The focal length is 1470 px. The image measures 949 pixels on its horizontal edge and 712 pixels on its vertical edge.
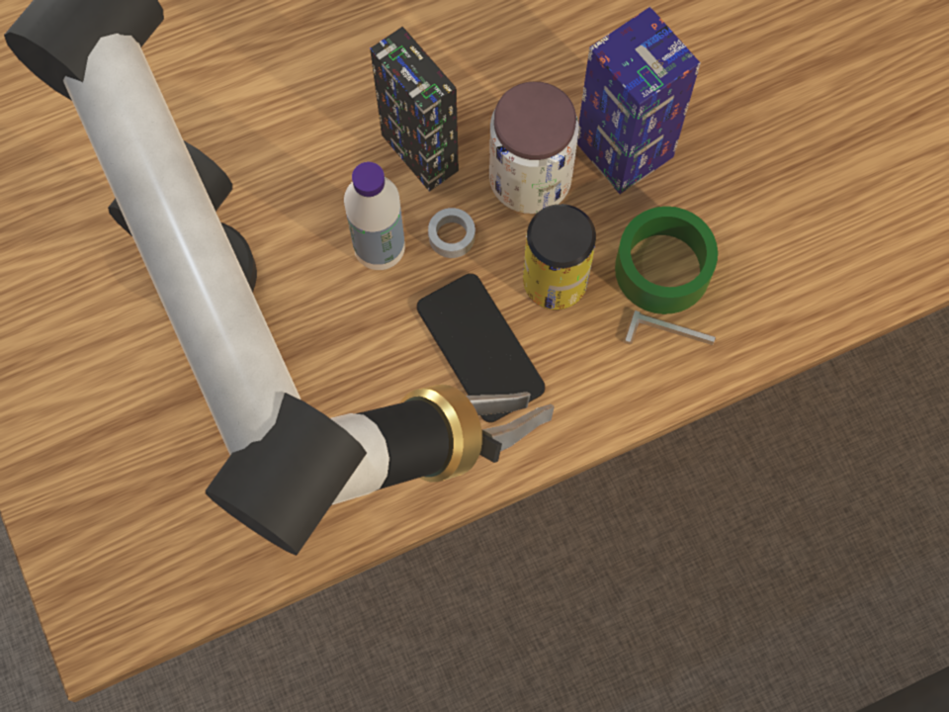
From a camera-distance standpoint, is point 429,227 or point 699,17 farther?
point 699,17

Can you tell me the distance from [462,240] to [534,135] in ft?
0.49

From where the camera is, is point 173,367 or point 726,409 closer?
point 173,367

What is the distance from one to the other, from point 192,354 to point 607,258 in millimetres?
618

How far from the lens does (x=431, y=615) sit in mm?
2313

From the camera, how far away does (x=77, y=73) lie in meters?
1.01

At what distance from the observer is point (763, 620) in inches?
90.96

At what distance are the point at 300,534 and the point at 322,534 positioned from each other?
0.45 metres

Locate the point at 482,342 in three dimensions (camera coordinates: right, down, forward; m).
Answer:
(0.008, -0.013, 1.474)

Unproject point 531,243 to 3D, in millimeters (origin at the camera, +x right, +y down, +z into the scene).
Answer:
(54, -106, 1387)

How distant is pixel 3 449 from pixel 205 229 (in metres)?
0.55

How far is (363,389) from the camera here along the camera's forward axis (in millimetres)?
1468

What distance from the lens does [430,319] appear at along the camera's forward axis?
148.2cm

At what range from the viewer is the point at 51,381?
1.47m

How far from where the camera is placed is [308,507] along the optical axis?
97.4 cm

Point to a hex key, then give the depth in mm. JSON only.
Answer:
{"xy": [663, 326], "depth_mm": 1480}

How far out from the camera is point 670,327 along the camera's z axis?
4.852ft

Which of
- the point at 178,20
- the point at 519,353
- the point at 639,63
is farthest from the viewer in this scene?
the point at 178,20
